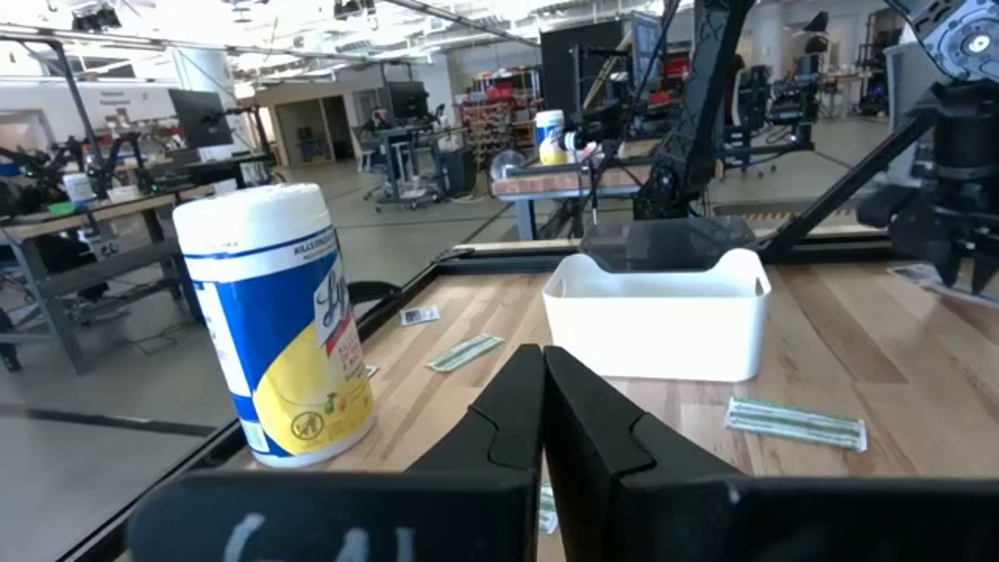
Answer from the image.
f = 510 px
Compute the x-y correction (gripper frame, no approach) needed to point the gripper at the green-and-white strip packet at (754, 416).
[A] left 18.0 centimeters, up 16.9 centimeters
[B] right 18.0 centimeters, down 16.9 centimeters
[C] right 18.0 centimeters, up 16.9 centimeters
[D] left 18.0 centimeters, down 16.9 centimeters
B
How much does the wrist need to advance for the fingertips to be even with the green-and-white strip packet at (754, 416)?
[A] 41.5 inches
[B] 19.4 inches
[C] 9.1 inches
C
